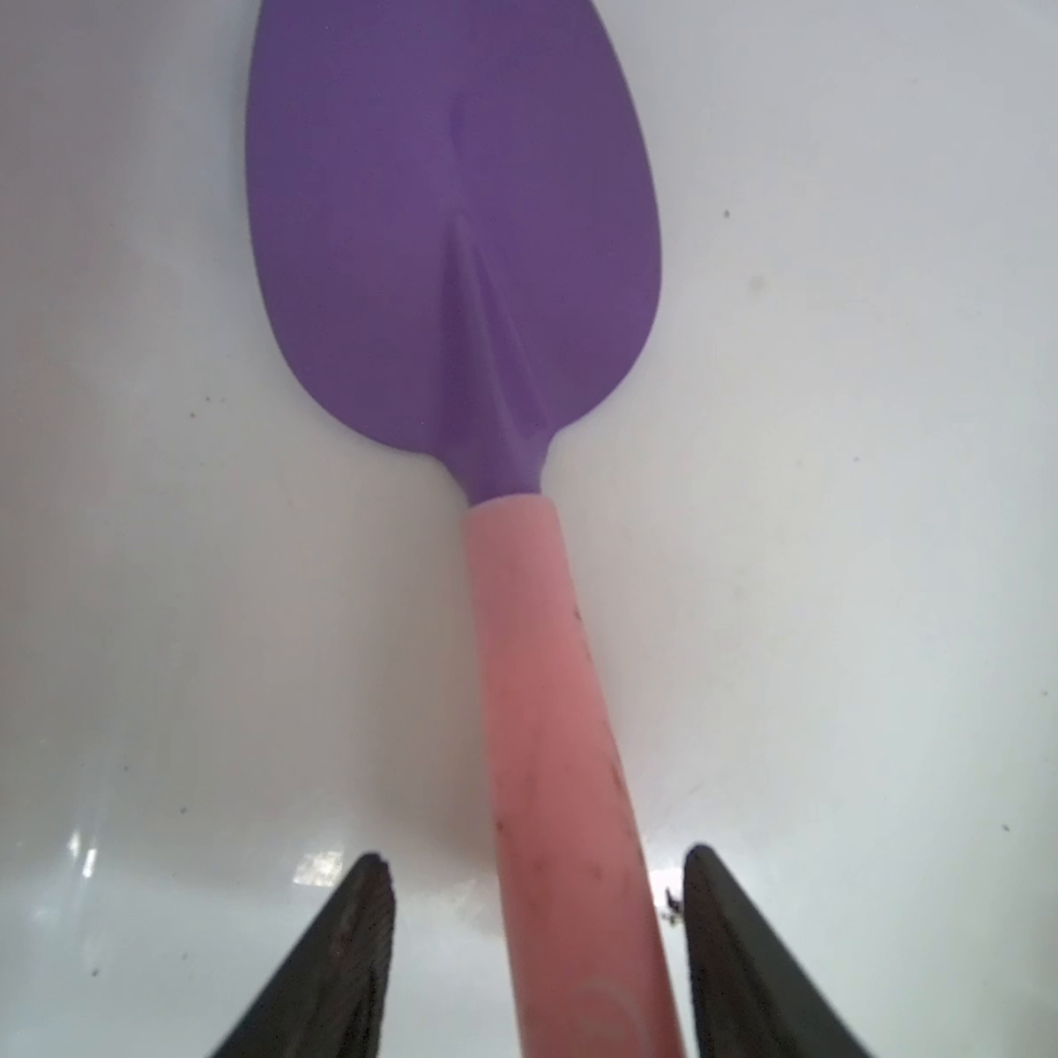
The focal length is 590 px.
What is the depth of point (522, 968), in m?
0.073
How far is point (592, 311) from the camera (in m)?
0.112
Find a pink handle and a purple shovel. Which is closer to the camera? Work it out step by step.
Pink handle: at (590, 975), depth ≈ 7.0 cm
Purple shovel: at (455, 207), depth ≈ 10.7 cm
Comparison: 7.0 < 10.7
Closer: pink handle
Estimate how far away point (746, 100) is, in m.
0.117
